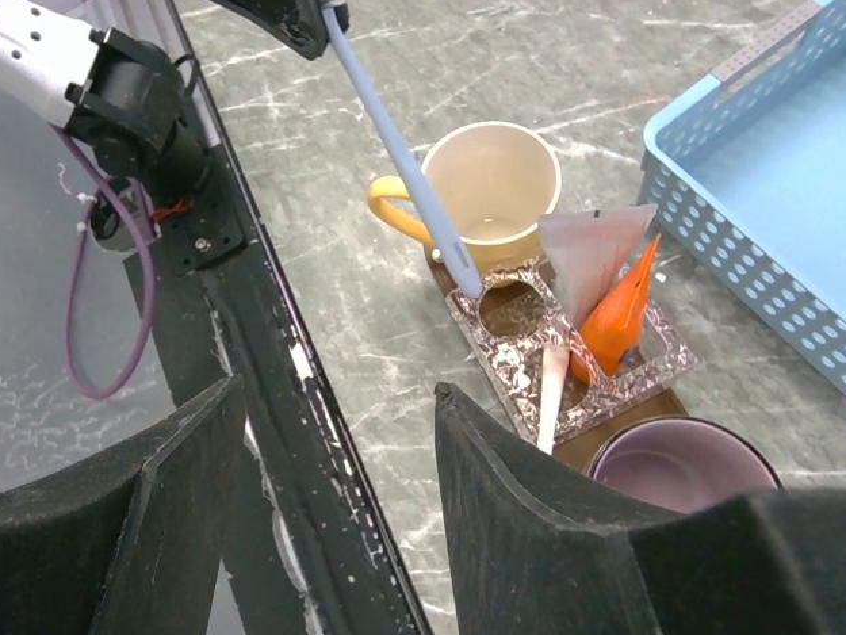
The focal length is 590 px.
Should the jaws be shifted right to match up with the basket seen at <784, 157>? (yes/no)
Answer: yes
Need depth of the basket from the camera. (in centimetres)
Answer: Its depth is about 42.6 centimetres.
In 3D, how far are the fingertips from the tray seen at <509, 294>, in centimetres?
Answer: Estimated at 21.8 centimetres.
